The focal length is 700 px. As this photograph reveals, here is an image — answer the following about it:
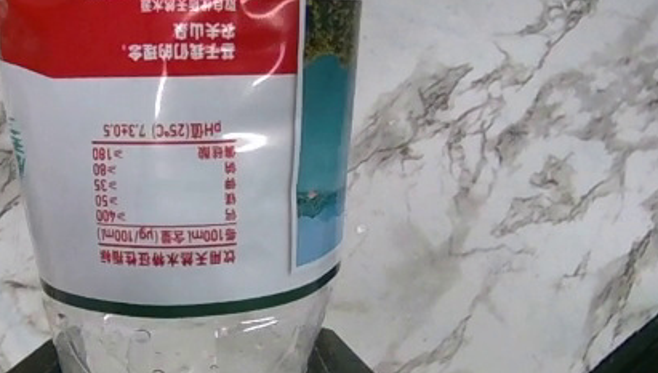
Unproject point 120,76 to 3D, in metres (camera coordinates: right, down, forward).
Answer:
(-0.028, -0.015, 0.092)

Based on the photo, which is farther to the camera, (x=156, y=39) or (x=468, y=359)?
(x=468, y=359)

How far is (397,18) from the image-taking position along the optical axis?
1.361ft

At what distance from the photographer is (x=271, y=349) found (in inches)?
4.42

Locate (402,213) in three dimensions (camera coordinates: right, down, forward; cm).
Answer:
(4.0, 1.7, 41.1)

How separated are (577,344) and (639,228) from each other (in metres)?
0.09

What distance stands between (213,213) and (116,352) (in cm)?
2.9

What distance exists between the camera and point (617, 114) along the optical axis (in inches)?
18.85

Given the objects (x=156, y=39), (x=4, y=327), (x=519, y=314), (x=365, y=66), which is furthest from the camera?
(x=519, y=314)

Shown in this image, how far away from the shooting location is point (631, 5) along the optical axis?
0.49 metres

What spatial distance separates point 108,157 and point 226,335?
0.03 m

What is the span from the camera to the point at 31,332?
32.0 cm

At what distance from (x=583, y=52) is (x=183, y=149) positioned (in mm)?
420

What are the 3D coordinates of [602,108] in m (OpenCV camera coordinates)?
(0.170, -0.047, 0.474)

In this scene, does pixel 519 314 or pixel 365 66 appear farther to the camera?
pixel 519 314

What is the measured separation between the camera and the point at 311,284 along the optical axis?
0.11m

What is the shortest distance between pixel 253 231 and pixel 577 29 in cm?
41.2

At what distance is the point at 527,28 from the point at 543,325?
0.18m

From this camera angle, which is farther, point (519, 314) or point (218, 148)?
point (519, 314)

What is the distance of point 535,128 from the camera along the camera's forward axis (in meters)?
0.45

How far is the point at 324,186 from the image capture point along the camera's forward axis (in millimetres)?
111

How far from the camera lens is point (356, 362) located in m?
0.12

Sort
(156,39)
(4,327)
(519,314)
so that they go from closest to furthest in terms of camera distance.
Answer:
(156,39) < (4,327) < (519,314)
